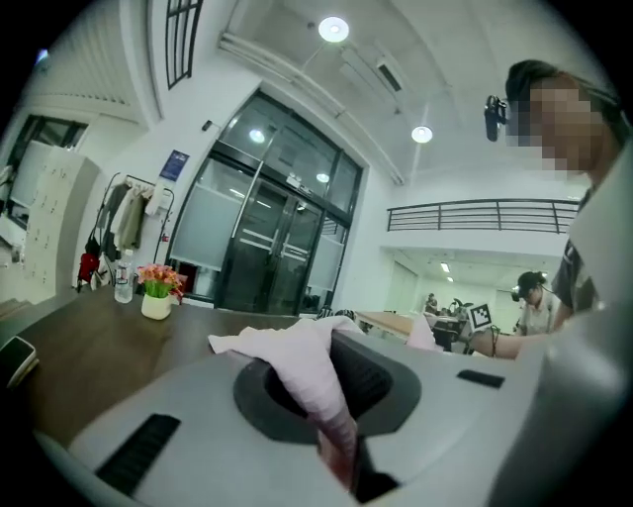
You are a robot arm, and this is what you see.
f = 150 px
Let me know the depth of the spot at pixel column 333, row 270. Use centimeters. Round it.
Looking through the camera, the spot at pixel column 333, row 270 is about 378cm away.
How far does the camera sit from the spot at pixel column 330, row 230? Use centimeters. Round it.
Measured from the camera, the spot at pixel column 330, row 230 is 367cm away.
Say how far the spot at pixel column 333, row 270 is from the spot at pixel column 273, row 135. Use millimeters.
The segment joining the spot at pixel column 333, row 270 and the spot at pixel column 273, row 135 has a length of 3446mm.
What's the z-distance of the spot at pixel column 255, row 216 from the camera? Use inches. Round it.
The distance between the lens and the spot at pixel column 255, row 216 is 100in.
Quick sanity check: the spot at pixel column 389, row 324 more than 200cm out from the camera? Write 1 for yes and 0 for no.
0
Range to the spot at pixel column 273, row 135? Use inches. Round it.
Seen from the camera, the spot at pixel column 273, row 135 lies at a depth of 102in.
